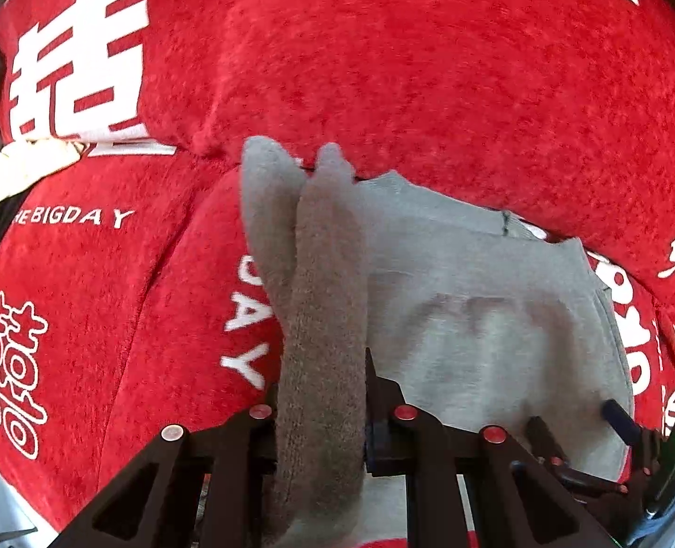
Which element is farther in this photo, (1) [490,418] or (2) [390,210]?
(2) [390,210]

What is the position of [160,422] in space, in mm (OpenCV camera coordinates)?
(-132, 110, 162)

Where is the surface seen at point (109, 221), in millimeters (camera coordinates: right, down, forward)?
(-246, -59, 235)

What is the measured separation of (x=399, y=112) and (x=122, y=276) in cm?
28.6

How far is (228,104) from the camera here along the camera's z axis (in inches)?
8.61

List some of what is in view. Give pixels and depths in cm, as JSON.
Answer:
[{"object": "red plush cover", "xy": [426, 65], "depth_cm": 16.1}]

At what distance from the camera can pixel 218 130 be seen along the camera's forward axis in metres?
0.244

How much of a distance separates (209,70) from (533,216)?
35.0 centimetres

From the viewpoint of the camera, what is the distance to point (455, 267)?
0.231 meters

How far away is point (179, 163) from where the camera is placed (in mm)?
296

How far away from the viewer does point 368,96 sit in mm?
191

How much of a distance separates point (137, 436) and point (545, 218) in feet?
1.387

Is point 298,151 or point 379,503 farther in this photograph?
point 298,151

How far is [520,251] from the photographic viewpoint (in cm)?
25.5

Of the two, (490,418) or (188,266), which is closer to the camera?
(490,418)

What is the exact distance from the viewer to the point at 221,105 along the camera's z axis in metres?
0.221

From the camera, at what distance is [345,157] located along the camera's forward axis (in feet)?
0.783

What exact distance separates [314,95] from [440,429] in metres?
0.233
